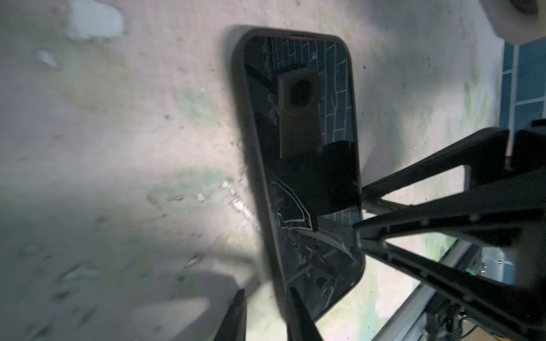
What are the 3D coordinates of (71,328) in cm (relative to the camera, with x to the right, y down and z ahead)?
(-6.7, 4.5, 6.5)

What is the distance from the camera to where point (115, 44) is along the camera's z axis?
0.066 meters

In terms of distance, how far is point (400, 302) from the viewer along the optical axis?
199 mm

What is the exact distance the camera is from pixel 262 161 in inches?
3.56

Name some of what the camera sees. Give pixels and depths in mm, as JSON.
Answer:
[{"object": "glossy screen", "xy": [301, 165], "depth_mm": 101}]

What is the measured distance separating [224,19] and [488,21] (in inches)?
16.50

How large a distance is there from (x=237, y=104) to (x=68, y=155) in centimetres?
6.3

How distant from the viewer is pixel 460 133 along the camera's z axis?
256 mm

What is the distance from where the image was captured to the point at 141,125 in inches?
2.80

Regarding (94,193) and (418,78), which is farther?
(418,78)

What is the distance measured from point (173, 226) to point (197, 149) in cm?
3.2

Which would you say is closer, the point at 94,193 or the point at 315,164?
the point at 94,193

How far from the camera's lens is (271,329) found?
0.366 feet

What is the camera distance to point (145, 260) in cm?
7.5

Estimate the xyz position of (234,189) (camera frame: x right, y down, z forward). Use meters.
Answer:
(-0.015, 0.002, 0.092)

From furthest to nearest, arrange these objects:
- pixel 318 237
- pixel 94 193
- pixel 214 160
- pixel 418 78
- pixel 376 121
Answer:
pixel 418 78, pixel 376 121, pixel 318 237, pixel 214 160, pixel 94 193

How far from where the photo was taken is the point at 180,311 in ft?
0.275

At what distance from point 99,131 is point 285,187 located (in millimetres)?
76
